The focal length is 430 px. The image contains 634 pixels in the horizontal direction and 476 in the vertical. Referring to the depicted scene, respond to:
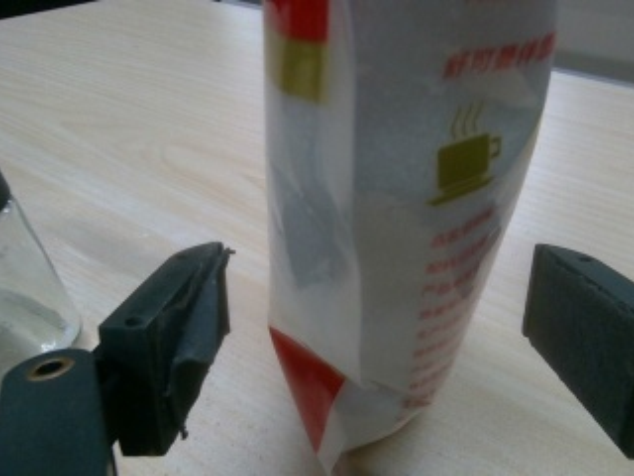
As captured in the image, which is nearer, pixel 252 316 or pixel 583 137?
pixel 252 316

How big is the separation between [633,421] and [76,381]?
0.086 m

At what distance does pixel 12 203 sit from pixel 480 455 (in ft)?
0.564

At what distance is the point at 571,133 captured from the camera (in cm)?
32.9

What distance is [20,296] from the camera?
14.6 centimetres

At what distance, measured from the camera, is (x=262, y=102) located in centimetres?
35.5

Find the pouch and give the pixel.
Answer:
(393, 199)

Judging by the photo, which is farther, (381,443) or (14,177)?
(14,177)

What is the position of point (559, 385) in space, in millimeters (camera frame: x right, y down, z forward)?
(96, 58, 165)

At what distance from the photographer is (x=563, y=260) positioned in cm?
8.4

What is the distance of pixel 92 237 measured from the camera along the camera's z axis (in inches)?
9.05

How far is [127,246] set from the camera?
224 mm

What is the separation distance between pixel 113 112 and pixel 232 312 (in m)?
0.227

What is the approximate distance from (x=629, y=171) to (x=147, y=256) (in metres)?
0.315

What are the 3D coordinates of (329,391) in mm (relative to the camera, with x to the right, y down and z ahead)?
(3, 39, 108)

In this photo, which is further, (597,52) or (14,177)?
(597,52)

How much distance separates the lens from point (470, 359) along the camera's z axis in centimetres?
17.4

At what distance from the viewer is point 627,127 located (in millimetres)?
339
